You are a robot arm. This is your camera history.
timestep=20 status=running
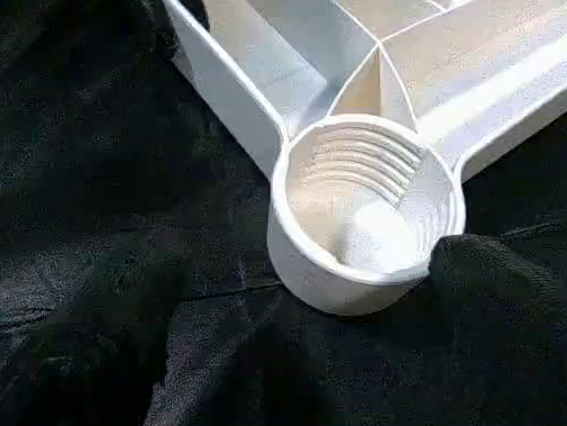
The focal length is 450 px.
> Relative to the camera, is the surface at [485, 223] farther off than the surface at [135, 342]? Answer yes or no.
yes
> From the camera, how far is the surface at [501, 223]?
approximately 16.7 centimetres
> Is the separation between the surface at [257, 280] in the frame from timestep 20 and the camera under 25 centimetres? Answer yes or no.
yes
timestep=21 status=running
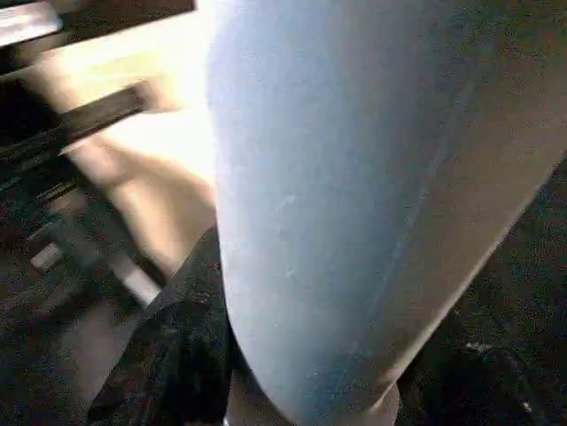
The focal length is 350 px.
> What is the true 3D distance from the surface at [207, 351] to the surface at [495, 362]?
approximately 5.3 centimetres
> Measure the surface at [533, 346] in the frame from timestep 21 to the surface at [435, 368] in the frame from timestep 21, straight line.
approximately 13.7 centimetres
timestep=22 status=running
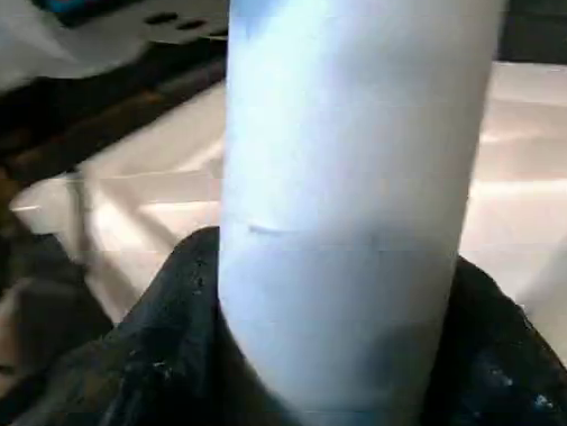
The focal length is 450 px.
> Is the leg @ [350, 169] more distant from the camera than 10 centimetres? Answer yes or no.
no
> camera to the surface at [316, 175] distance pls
approximately 6.2 centimetres
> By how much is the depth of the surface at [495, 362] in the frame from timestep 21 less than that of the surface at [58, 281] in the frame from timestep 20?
7.3 centimetres
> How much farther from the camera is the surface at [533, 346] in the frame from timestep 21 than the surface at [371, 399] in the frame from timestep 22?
9.9 centimetres
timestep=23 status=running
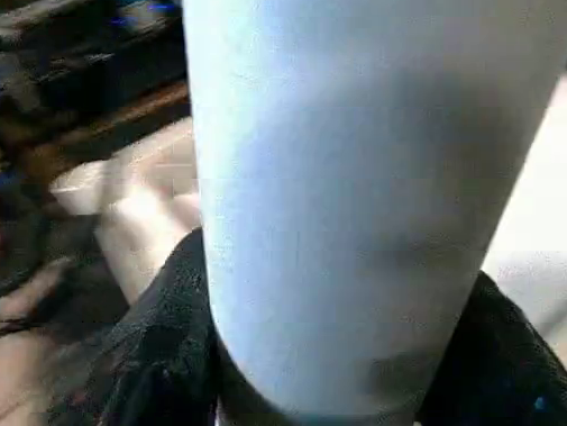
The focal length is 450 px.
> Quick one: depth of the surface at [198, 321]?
approximately 6.7 centimetres
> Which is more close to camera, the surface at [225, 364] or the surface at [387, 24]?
the surface at [387, 24]
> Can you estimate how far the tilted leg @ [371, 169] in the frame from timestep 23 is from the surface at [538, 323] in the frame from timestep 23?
approximately 21.8 centimetres
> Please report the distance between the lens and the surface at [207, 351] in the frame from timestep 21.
approximately 6.8 centimetres
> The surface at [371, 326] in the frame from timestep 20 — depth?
approximately 14.2 centimetres
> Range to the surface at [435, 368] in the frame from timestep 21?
approximately 7.2 centimetres
